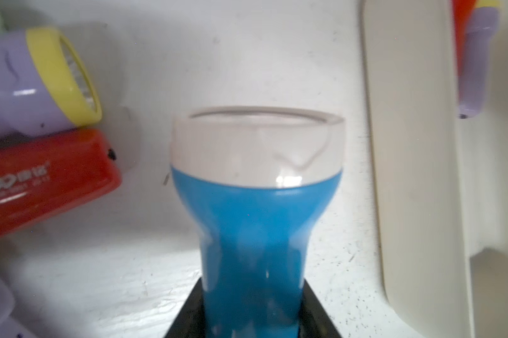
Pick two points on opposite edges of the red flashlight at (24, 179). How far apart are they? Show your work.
True size ≈ 3.3 cm
Edge pixels: (14, 146), (37, 221)
Size in the image = √((37 - 14)² + (221 - 146)²) = 78 px
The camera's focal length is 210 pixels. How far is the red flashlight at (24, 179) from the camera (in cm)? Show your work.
Depth = focal length · true size / size in the image = 210 · 3.3 / 78 = 8.9 cm
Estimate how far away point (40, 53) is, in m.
0.090
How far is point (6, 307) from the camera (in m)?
0.100
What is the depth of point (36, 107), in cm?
9.3
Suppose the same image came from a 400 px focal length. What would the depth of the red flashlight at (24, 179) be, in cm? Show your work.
Depth = focal length · true size / size in the image = 400 · 3.3 / 78 = 16.9 cm
